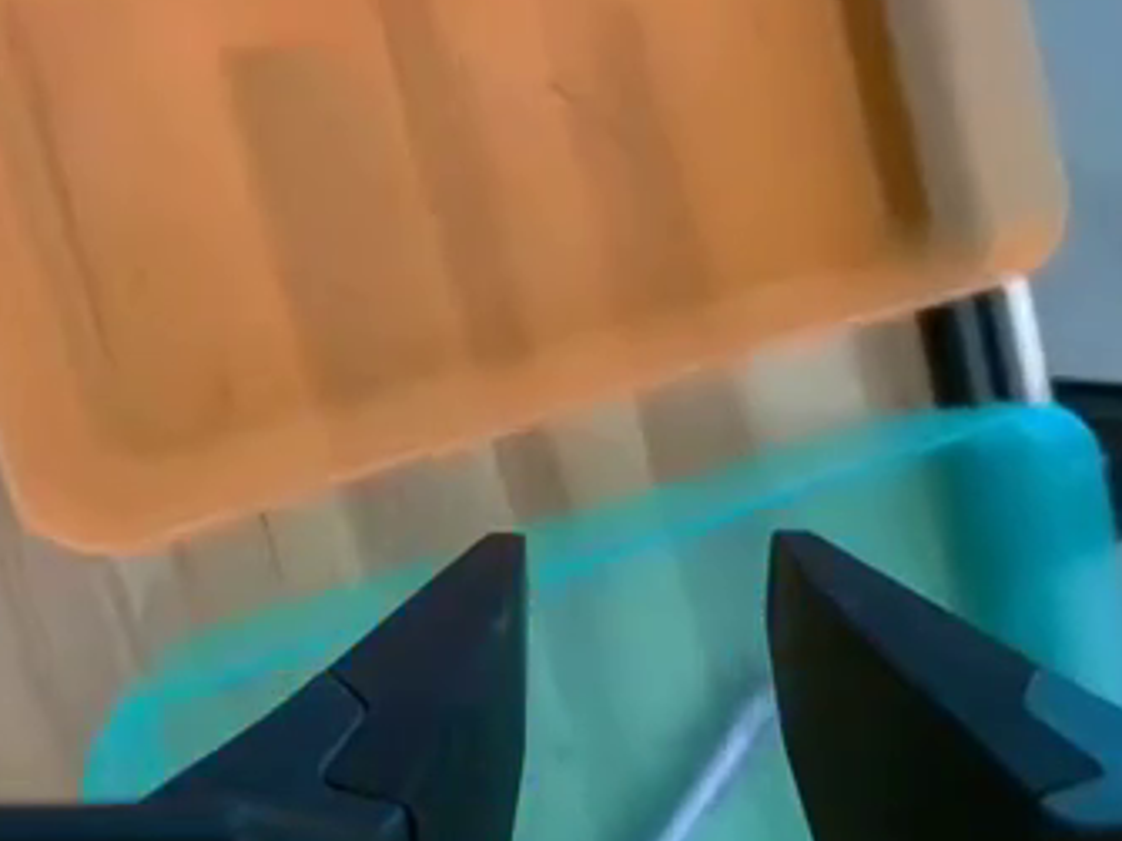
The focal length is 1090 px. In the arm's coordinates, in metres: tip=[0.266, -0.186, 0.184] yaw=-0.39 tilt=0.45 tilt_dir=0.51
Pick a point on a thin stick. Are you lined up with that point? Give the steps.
Thin stick: pixel (701, 795)
Where the gripper would land: (395, 451)
Gap right in the image ≈ 0.093 m
Gap up in the image ≈ -0.106 m
Image right, in the arm's axes = (cos(yaw), sin(yaw)) = (cos(-0.39), sin(-0.39)) = (0.925, -0.380)
Image up, in the arm's axes = (-sin(yaw), cos(yaw)) = (0.380, 0.925)
Move = gap right · image right + gap up · image up = 0.093 · (0.925, -0.380) + (-0.106) · (0.380, 0.925) = (0.046, -0.133) m
Goal = tip + move = (0.266, -0.186) + (0.046, -0.133) = (0.312, -0.319) m
Length of the move = √(0.046² + (-0.133)²) = 0.141 m
Lined up (within 0.02 m)? 0.141 ≥ 0.02, so no
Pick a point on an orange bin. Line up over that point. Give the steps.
Orange bin: pixel (406, 155)
Where the gripper would land: (395, 451)
Gap right in the image ≈ 0.003 m
Gap up in the image ≈ 0.080 m
Image right, in the arm's axes = (cos(yaw), sin(yaw)) = (cos(-0.39), sin(-0.39)) = (0.925, -0.380)
Image up, in the arm's axes = (-sin(yaw), cos(yaw)) = (0.380, 0.925)
Move = gap right · image right + gap up · image up = 0.003 · (0.925, -0.380) + 0.080 · (0.380, 0.925) = (0.033, 0.073) m
Goal = tip + move = (0.266, -0.186) + (0.033, 0.073) = (0.299, -0.113) m
Length of the move = √(0.033² + 0.073²) = 0.080 m
Lined up before the move (within 0.02 m)? 0.080 ≥ 0.02, so no
